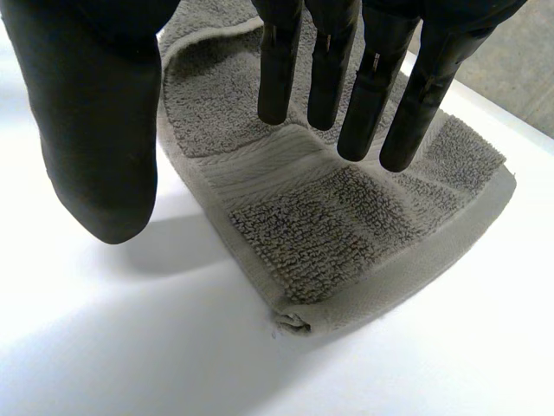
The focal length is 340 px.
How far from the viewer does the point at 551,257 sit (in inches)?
8.40

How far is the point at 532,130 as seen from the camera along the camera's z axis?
1.910ft

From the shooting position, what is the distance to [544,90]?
596 mm

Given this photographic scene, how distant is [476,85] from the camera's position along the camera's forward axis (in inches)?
26.58

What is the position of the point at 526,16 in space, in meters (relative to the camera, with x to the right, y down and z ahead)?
(0.448, -0.335, 0.599)

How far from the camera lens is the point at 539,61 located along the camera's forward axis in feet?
1.953

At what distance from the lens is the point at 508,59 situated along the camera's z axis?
0.629 m

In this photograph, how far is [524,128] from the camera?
1.851ft

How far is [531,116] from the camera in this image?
61.5cm

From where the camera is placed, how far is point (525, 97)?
61.9 centimetres
